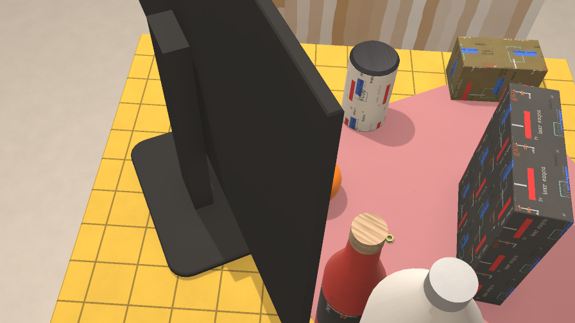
how far away is the bottle @ (353, 272) from the camera in this shot
Answer in a sentence. Answer: Relative to the camera, the bottle @ (353, 272) sits at a depth of 0.489 metres.
From the camera's viewpoint, is the can @ (369, 84) closer in than pixel (71, 59)? True or false? Answer: true
How far does the camera sit from the box @ (514, 191)? Answer in a sentence. Answer: The camera sees the box @ (514, 191) at a depth of 0.517 metres.
distance from camera to pixel (479, 89)? Answer in a sentence. Answer: The distance between the lens and pixel (479, 89) is 0.831 metres.
Who's closer to the camera, pixel (162, 75) or pixel (481, 310)? Answer in a sentence. Answer: Looking at pixel (162, 75) and pixel (481, 310), the camera sits closer to pixel (162, 75).
Check: pixel (192, 311) nearer than 0.35 metres to camera? True or false? Answer: false
What is the distance between the camera and pixel (511, 261)? Answer in a sentence. Answer: The z-distance from the camera to pixel (511, 261) is 0.575 metres.
Not the pixel distance, the real one: how far is pixel (479, 89) from the bottle @ (353, 272)? Answer in a sentence. Answer: The Euclidean distance from pixel (479, 89) to the bottle @ (353, 272) measures 0.459 metres.
